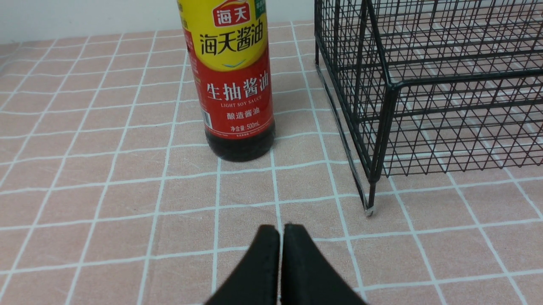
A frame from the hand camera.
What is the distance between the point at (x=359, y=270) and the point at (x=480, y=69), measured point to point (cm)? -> ~31.1 cm
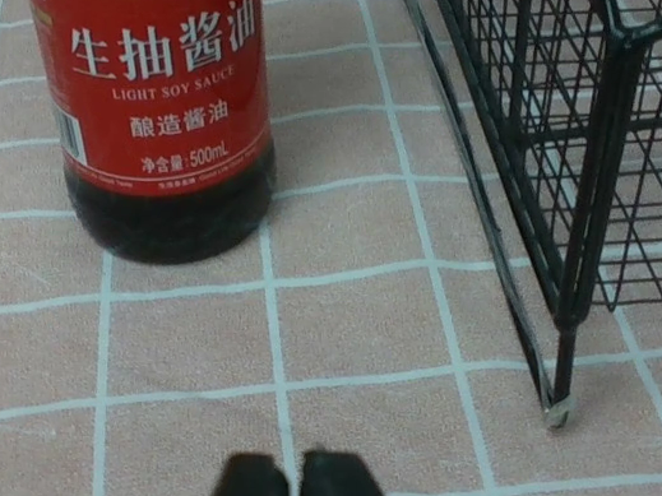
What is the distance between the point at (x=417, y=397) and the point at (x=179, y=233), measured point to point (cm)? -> ~8.5 cm
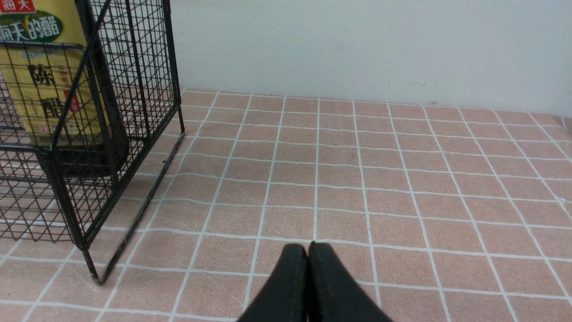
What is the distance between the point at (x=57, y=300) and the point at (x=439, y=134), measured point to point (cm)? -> ~43.6 cm
